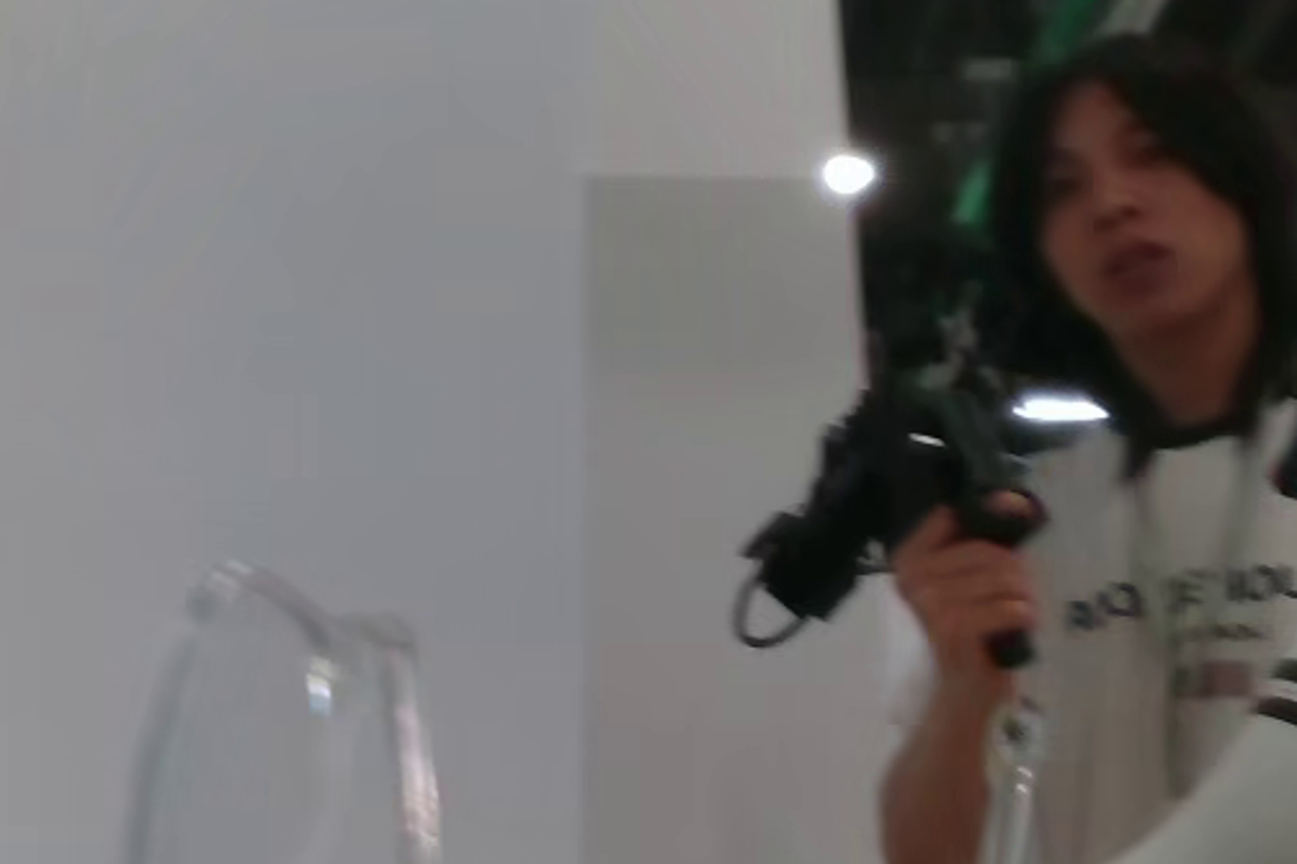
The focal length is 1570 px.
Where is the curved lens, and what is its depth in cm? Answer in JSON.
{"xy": [266, 738], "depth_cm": 82.4}
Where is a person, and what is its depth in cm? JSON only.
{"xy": [1128, 506], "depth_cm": 108.8}
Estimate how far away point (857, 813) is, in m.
1.813
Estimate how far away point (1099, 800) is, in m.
1.016
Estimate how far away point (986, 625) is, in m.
0.797
